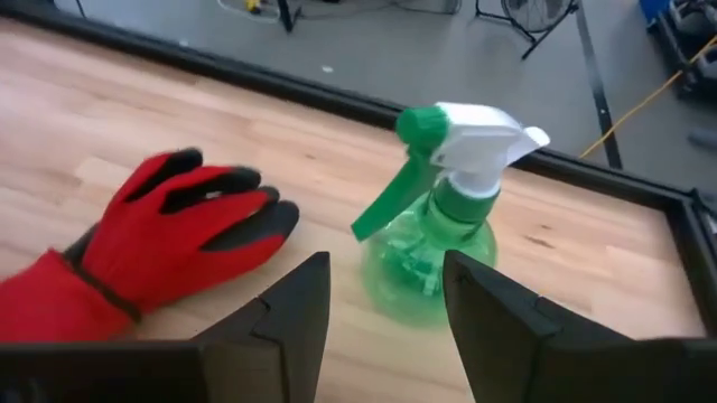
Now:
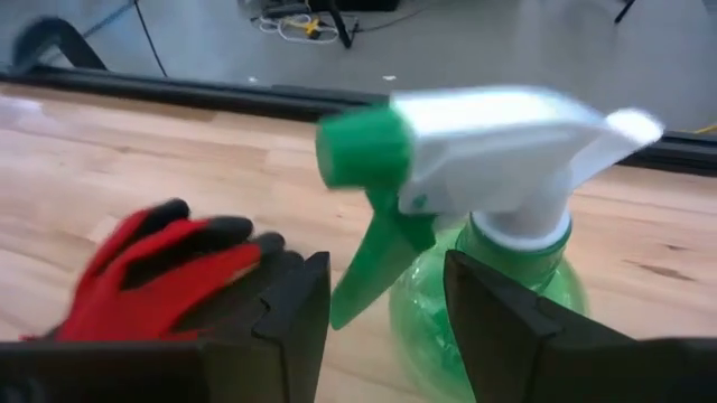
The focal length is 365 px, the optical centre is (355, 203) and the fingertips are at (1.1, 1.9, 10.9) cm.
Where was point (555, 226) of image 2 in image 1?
[492, 187]
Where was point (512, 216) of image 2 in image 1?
[473, 176]
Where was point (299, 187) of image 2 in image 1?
[280, 154]
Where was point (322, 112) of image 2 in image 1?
[301, 94]
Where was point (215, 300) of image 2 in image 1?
[231, 230]
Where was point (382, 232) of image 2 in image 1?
[411, 174]
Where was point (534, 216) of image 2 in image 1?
[484, 178]
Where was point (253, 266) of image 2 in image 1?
[260, 209]
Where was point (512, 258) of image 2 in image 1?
[468, 202]
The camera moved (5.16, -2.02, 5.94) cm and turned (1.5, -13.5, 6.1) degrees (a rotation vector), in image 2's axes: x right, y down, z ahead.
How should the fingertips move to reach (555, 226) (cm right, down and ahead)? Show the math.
Match in image 1: (492, 187)
Lens distortion: small
Without the rotation = (492, 187) rotated by (-1.5, 13.5, -6.1) degrees = (599, 174)
Disparity in y = 174 - 226 = -52 px
Pixels from centre = 174 - 203 = -29 px
Depth = (focal length × move down - pixels from centre × move ahead) / disparity = (365 × (-2.02) - (-29) × 5.94) / (-52) = (-737.3 - (-172.26)) / (-52) = -565.04 / (-52) = 10.9 cm
Right of the camera = (x - centre x) × depth / focal length = (555 - 355) × 10.9 / 365 = 6.0 cm
Down from the camera = (y - centre y) × depth / focal length = (226 - 203) × 10.9 / 365 = 0.7 cm
From the fingertips = (right, down, depth) - fingertips = (6.0, 0.7, 10.9) - (1.1, 1.9, 10.9) = (4.9, -1.2, 0.0) cm
Between the fingers? maybe
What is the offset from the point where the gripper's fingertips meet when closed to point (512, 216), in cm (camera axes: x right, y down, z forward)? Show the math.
Match in image 1: (473, 176)
Lens distortion: small
Without the rotation = (473, 176) rotated by (-1.5, 13.5, -6.1) degrees = (574, 164)
Disparity in x = 574 - 512 = 62 px
Pixels from centre = 574 - 355 = 219 px
Depth = (focal length × move right - pixels from centre × move ahead) / disparity = (365 × 5.16 - 219 × 5.94) / 62 = (1883.4 - 1300.86) / 62 = 582.54 / 62 = 9.4 cm
Right of the camera = (x - centre x) × depth / focal length = (512 - 355) × 9.4 / 365 = 4.0 cm
Down from the camera = (y - centre y) × depth / focal length = (216 - 203) × 9.4 / 365 = 0.3 cm
From the fingertips = (right, down, depth) - fingertips = (4.0, 0.3, 9.4) - (1.1, 1.9, 10.9) = (2.9, -1.6, -1.5) cm
Between the fingers? no
